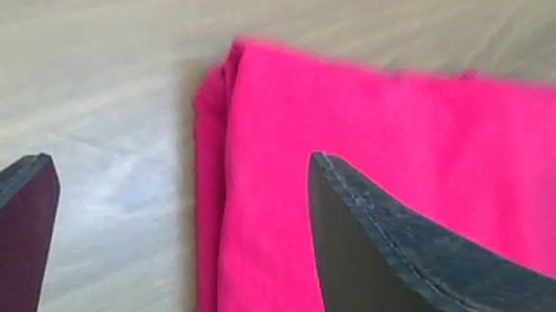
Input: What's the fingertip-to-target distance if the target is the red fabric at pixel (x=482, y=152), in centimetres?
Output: ~32.0 centimetres
